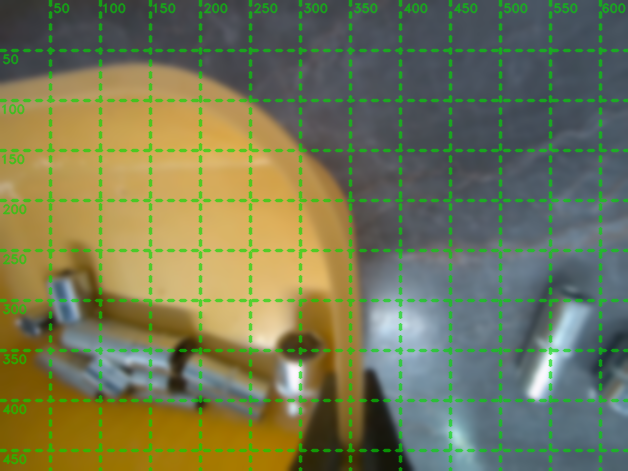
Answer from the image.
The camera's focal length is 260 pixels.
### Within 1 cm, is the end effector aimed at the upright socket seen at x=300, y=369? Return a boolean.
False

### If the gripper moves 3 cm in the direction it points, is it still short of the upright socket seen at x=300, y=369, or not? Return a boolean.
False

